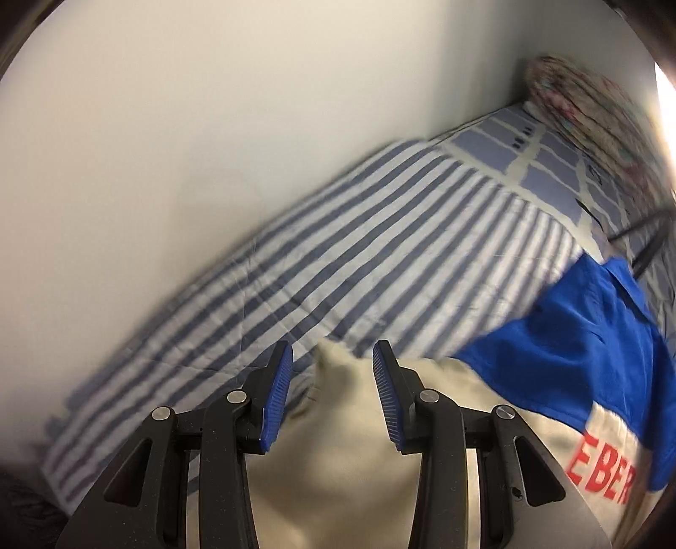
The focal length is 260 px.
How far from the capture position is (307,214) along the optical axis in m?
0.27

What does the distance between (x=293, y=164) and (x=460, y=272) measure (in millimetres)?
232

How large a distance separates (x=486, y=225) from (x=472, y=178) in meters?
0.10

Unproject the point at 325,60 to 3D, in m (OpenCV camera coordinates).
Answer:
(-0.003, -0.254, 0.222)

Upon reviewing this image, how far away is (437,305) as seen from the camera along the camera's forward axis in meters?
0.20

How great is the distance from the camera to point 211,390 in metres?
0.17

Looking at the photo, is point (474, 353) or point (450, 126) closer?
point (474, 353)

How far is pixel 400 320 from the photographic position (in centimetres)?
19.8

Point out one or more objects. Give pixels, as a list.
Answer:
- checked sheet (544, 169)
- jacket (338, 443)

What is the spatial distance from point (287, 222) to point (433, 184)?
0.614ft

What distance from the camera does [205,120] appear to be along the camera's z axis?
7.62 inches

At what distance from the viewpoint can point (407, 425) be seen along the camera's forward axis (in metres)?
0.06

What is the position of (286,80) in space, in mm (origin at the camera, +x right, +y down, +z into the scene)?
(-45, -213, 216)

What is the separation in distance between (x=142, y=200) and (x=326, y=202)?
0.637 feet

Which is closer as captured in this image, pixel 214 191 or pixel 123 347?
pixel 123 347

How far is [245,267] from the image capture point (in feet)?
0.77

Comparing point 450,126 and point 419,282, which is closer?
point 419,282

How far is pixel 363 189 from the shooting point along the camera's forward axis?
0.29 m
